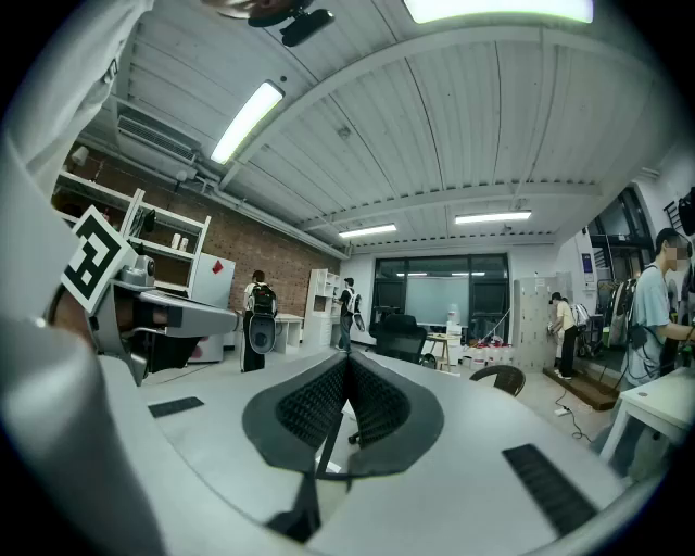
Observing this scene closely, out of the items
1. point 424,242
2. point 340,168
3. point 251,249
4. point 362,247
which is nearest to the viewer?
point 340,168

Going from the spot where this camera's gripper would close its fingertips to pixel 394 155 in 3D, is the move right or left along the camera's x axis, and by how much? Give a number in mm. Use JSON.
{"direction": "right", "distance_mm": 560}

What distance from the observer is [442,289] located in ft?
12.454

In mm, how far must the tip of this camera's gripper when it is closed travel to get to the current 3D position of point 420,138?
2139

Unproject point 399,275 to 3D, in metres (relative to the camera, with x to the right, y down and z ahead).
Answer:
(1.413, 0.115, 4.550)

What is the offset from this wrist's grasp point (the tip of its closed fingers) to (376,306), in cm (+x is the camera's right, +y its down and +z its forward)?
(78.9, 97.7, 455.6)

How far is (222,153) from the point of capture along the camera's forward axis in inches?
51.54

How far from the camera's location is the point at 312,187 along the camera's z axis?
248.0 centimetres

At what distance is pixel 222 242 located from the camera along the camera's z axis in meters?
2.456

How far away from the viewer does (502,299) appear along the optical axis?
9.667 ft

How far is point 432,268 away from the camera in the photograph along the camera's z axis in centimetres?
405.8

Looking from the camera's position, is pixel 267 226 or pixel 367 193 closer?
pixel 367 193

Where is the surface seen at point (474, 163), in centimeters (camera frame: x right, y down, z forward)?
(153.2, -132.5, 151.5)

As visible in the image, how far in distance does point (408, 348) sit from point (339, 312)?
10.322 ft

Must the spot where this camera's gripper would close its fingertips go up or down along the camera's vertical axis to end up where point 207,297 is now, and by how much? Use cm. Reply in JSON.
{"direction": "down", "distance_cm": 29.2}

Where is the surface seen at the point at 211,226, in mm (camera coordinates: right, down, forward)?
(-2366, -769, 2285)

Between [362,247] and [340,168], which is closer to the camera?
[340,168]

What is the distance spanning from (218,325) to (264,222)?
3360 millimetres

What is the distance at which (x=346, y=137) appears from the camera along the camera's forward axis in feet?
5.025

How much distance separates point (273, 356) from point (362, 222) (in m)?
3.193

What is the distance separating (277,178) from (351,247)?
303.5 centimetres

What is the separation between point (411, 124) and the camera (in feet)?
4.202

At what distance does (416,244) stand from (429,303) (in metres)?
1.536

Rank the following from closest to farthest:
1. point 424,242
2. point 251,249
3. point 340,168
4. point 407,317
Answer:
point 407,317 → point 340,168 → point 251,249 → point 424,242

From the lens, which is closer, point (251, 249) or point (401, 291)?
point (251, 249)

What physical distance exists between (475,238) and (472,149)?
251.4cm

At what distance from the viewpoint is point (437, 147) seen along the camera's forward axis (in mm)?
1467
